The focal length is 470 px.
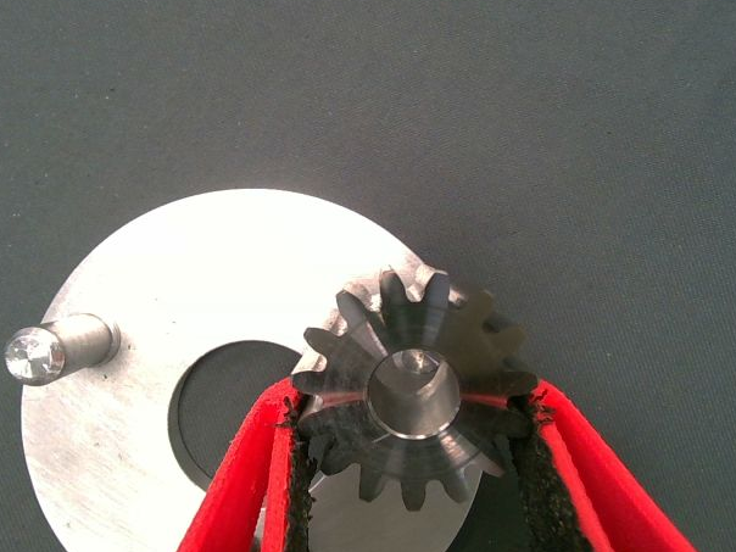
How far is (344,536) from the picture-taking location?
0.134m

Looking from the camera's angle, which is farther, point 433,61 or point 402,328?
point 433,61

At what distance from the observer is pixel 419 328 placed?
77mm

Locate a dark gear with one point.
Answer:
(413, 383)

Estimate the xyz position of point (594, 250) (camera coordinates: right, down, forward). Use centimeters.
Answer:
(6.7, -0.8, 13.9)

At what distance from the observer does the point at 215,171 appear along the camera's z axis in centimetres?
13.6

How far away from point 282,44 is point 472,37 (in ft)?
0.181

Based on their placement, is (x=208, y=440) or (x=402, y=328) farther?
(x=208, y=440)

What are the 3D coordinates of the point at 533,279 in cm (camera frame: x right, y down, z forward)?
(4.9, 0.1, 13.9)

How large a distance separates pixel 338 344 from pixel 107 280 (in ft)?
0.278

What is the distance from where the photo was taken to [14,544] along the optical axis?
5.40 inches

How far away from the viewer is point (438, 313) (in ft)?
0.256

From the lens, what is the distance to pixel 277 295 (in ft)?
0.427

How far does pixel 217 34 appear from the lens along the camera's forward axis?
0.135m

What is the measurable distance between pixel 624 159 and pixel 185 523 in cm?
16.6

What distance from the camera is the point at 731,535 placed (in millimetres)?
144

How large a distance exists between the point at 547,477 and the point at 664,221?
10.2 cm

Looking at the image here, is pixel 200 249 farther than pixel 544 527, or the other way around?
pixel 200 249
